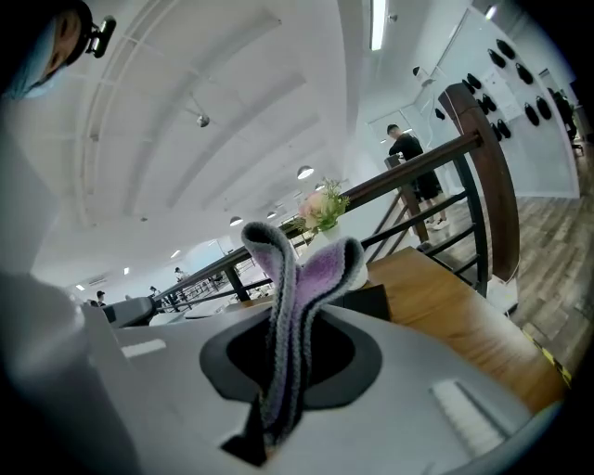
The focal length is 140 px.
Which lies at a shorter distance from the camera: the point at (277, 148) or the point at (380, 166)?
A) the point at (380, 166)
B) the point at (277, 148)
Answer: A
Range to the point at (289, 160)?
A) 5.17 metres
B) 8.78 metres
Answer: A
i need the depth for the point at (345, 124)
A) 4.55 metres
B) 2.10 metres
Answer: B
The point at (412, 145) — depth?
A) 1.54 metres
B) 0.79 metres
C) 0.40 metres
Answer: A
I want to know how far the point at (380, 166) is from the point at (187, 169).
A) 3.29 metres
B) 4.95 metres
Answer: B
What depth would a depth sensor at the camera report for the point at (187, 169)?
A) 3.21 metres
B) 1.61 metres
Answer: A
